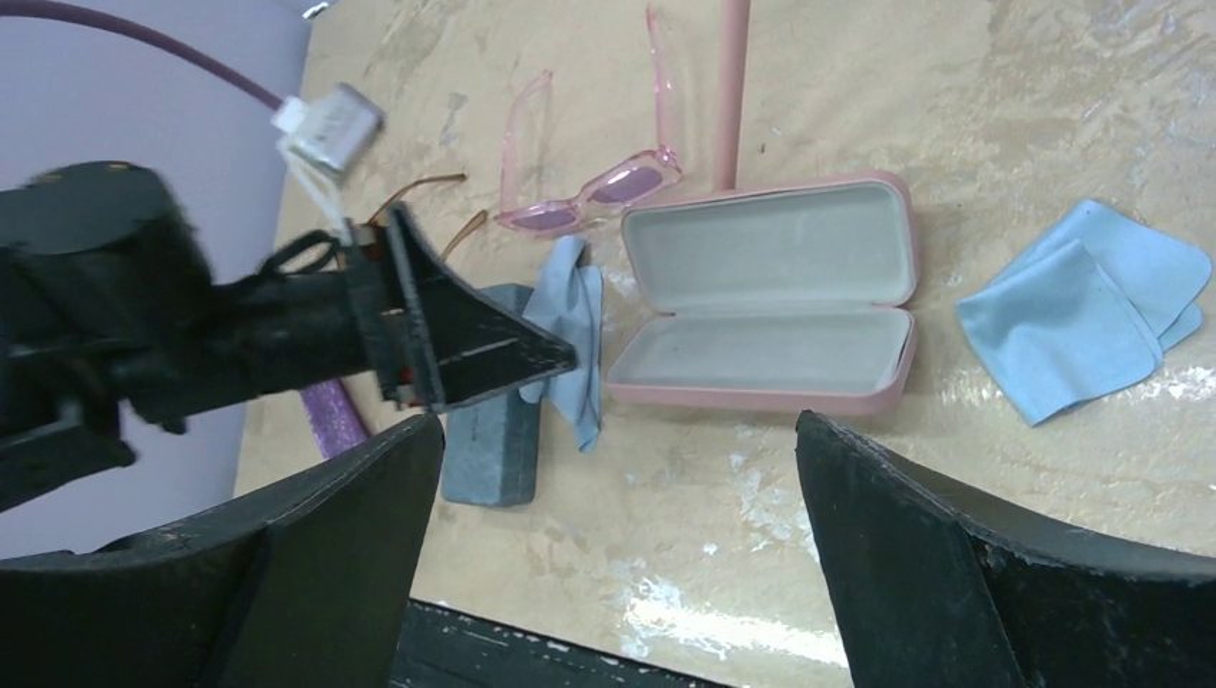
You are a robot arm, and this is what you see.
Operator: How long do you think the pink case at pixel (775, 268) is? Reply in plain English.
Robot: Somewhere around 6.3 inches.
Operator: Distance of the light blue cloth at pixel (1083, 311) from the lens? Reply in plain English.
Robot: The light blue cloth at pixel (1083, 311) sits about 10.5 inches away.
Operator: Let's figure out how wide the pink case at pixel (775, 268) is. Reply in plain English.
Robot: I'd say 4.4 inches.
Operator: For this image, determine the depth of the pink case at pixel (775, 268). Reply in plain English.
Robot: 13.7 inches, roughly.
